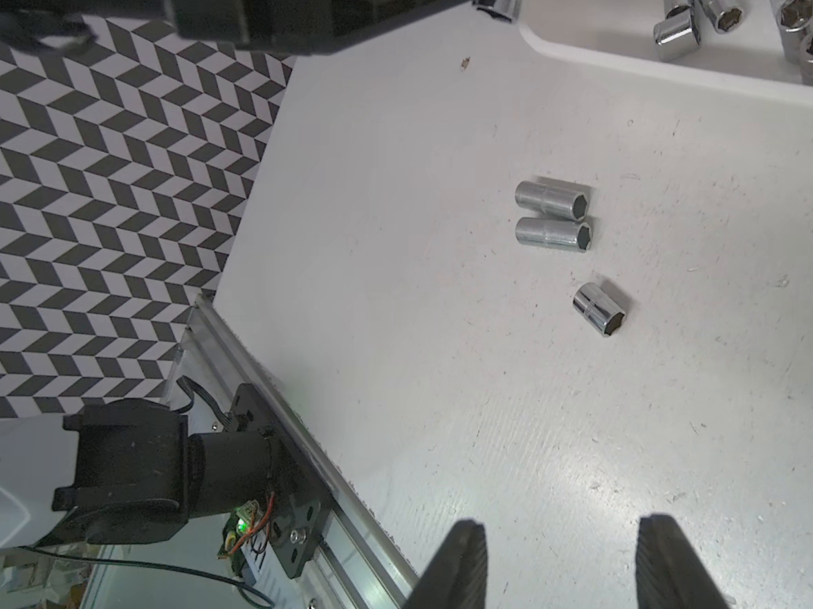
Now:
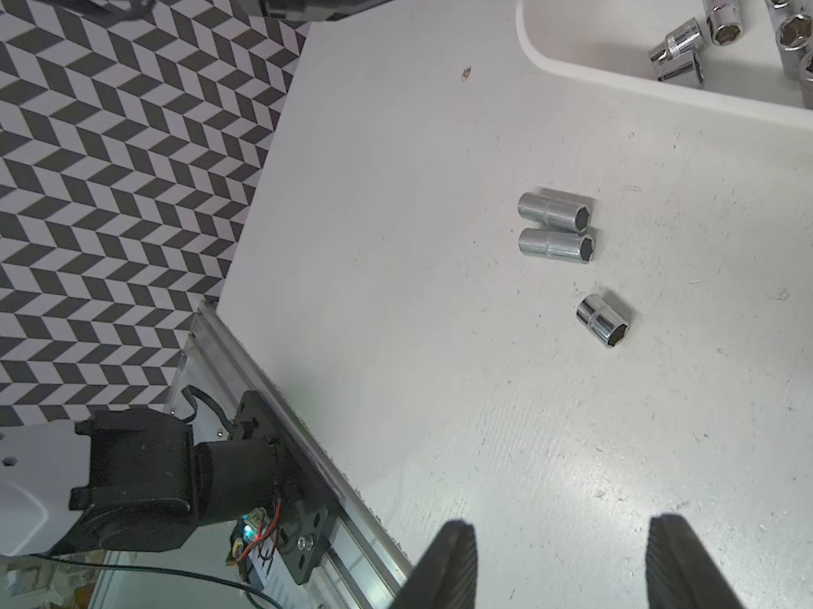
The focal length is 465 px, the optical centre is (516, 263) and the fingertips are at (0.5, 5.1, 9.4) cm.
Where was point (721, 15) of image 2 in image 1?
[720, 1]
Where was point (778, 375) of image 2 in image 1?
[777, 363]
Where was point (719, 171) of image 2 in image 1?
[718, 158]
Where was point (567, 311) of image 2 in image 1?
[564, 300]
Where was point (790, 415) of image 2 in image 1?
[789, 403]
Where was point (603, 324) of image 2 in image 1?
[600, 313]
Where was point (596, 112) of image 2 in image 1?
[595, 99]
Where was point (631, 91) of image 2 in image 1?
[629, 70]
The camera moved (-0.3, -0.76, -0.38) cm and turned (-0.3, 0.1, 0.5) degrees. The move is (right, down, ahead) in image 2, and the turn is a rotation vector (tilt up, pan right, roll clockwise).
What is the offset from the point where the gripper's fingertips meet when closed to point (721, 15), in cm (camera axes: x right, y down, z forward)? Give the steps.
Match in image 1: (720, 1)
Lens distortion: small
With the camera's turn undone = (720, 1) rotated by (0.3, -0.1, -0.5) degrees = (717, -4)
Parallax in y = -4 − 15 = -19 px
Pixels from centre = -4 − 263 = -267 px
Depth = (focal length × move down − pixels from centre × move ahead) / parallax = (465 × (-0.76) − (-267) × (-0.38)) / (-19) = (-353.4 − 101.46) / (-19) = -454.86 / (-19) = 23.9 cm
Right of the camera ≈ 10.5 cm
Down from the camera ≈ -11.9 cm
Offset = (right, down, depth) − fingertips = (10.5, -11.9, 23.9) − (0.5, 5.1, 9.4) = (10.0, -17.0, 14.5) cm
Would the fingertips close on that exact spot? no
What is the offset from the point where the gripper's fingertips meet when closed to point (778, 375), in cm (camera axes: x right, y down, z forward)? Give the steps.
Match in image 1: (777, 363)
Lens distortion: small, but non-square pixels can throw off triangulation
Estimated depth ≈ 20.2 cm
Right of the camera ≈ 11.3 cm
Down from the camera ≈ 4.5 cm
Offset = (right, down, depth) − fingertips = (11.3, 4.5, 20.2) − (0.5, 5.1, 9.4) = (10.8, -0.6, 10.8) cm
Would the fingertips close on that exact spot? no
